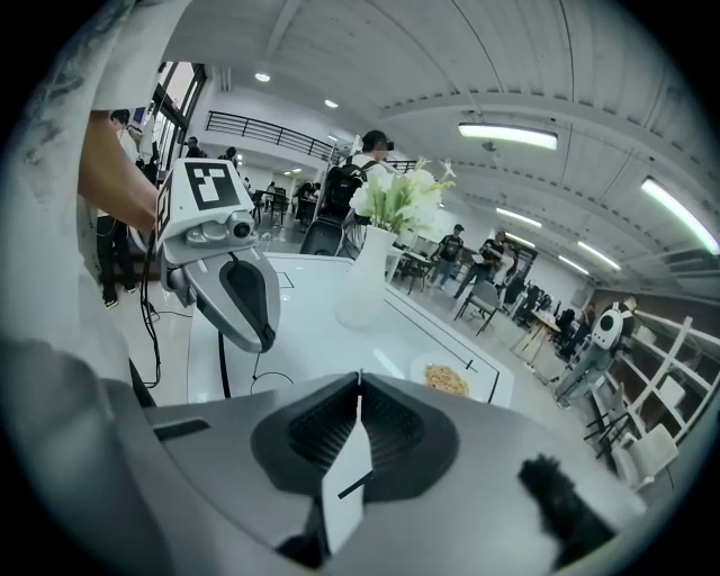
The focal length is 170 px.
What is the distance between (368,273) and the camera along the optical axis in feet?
1.023

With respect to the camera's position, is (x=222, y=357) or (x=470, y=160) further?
(x=470, y=160)

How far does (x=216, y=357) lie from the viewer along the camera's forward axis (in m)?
0.184

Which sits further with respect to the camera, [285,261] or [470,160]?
[470,160]

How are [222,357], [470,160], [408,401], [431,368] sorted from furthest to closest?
[470,160], [431,368], [222,357], [408,401]

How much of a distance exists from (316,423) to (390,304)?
1.528 ft

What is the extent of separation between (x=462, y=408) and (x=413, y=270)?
11.062ft

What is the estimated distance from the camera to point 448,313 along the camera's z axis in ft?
9.269

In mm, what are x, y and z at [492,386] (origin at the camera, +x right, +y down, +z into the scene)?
(286, 219, 292)

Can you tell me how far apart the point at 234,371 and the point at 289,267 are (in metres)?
0.398

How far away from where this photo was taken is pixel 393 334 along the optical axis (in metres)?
0.378

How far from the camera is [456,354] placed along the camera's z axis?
1.214 feet

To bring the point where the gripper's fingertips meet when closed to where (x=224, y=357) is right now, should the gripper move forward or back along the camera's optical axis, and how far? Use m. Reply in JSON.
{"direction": "forward", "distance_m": 0.083}

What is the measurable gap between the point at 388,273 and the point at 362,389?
2132mm

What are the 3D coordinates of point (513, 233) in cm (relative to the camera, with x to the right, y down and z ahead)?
(427.4, -158.5, 377.9)

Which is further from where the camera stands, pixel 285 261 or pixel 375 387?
pixel 285 261

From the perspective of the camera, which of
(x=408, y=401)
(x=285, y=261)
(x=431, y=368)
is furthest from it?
(x=285, y=261)

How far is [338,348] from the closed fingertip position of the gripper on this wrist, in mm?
194

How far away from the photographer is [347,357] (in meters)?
0.277

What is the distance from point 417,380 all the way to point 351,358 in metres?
0.120

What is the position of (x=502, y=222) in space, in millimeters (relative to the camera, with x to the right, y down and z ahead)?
(4010, -1936, 3919)

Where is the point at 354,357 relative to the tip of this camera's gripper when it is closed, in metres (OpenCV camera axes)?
(-0.009, 0.067, 0.176)

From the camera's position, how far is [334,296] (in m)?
0.450

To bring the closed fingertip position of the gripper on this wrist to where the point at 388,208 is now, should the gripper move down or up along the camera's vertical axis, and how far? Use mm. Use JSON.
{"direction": "up", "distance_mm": 182}

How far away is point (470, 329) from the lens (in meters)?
2.507

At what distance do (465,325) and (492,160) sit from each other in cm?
310.3

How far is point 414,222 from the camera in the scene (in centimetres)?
23.0
